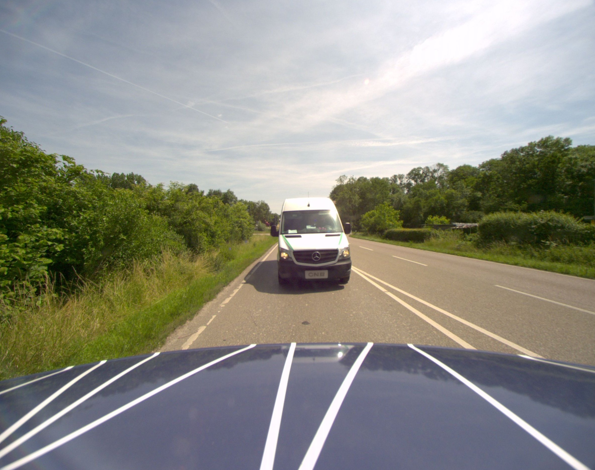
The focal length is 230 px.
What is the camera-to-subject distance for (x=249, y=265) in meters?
9.68

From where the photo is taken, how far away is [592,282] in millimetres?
6842

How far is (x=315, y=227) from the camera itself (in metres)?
8.20

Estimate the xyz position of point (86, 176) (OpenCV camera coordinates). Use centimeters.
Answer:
(-492, -137, 517)

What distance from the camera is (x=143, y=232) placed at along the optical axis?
591cm

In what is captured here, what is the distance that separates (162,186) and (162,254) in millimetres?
3446

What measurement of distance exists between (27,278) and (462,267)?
40.9ft

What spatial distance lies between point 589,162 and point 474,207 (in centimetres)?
2127

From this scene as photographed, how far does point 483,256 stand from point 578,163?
157 feet

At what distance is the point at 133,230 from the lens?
523 centimetres

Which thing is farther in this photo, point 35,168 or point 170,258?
point 170,258

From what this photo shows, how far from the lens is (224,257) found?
1261 cm

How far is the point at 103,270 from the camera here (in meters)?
5.43

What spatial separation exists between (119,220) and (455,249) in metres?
18.0

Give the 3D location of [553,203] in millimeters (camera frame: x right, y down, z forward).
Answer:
(44418, -5557, 40060)

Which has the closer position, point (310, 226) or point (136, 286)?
point (136, 286)

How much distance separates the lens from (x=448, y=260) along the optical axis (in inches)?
440

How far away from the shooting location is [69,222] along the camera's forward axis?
5.65 metres

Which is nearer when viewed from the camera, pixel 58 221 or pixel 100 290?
pixel 100 290

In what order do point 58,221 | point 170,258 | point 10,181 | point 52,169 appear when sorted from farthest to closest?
point 170,258 > point 58,221 > point 52,169 > point 10,181

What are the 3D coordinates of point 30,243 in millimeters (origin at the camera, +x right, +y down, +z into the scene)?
(-5113, 160, 4255)

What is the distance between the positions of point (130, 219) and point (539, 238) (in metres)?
16.9

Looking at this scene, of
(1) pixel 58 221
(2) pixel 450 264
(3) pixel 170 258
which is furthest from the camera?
(2) pixel 450 264
